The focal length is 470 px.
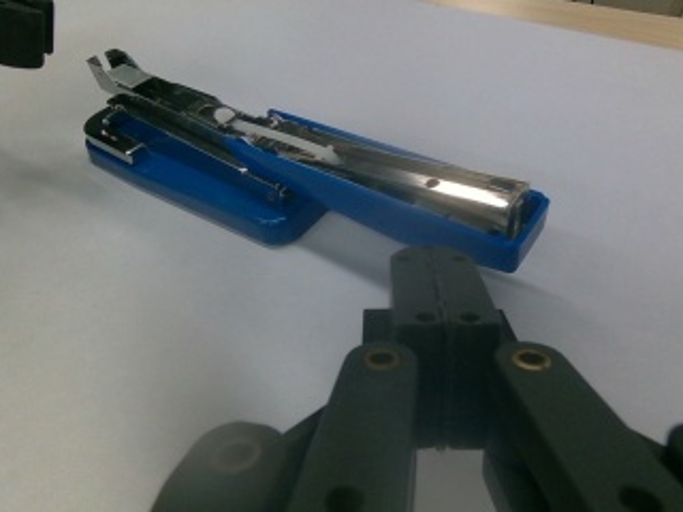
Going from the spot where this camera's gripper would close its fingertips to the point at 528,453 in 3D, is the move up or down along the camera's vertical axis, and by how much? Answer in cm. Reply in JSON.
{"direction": "down", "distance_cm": 1.7}

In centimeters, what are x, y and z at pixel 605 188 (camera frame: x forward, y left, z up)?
(17.3, -10.4, 2.7)

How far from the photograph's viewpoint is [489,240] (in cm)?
12.2

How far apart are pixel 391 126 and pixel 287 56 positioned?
0.106 metres

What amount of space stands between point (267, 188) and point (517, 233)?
3.69 inches

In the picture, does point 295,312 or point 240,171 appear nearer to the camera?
point 295,312

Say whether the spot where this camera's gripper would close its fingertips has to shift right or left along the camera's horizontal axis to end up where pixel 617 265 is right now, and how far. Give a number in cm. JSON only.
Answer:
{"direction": "right", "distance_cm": 7.4}

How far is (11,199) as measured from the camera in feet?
0.735

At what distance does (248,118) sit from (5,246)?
0.114 meters

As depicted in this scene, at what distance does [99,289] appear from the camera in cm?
17.8

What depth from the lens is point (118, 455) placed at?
0.133 meters

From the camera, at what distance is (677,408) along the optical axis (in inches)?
4.51

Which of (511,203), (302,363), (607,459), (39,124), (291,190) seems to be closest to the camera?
(607,459)

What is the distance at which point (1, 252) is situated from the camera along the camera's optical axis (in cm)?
19.9

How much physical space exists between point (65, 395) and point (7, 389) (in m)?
0.020

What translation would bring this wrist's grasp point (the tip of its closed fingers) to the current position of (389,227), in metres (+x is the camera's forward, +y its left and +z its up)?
(0.034, 0.004, 0.015)

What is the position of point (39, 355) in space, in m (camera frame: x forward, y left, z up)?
(0.161, 0.098, -0.032)

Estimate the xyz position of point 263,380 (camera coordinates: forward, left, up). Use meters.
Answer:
(0.141, 0.023, -0.037)

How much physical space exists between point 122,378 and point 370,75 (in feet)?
0.639

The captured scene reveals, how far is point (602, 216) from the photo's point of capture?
0.536 feet

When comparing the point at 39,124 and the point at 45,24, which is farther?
the point at 39,124

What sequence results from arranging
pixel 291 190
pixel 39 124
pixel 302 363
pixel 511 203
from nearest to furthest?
1. pixel 511 203
2. pixel 302 363
3. pixel 291 190
4. pixel 39 124

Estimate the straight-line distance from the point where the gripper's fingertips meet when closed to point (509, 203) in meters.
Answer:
0.033

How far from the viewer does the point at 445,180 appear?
132 millimetres

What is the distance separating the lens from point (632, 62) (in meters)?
0.231

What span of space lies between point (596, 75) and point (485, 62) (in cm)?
5.9
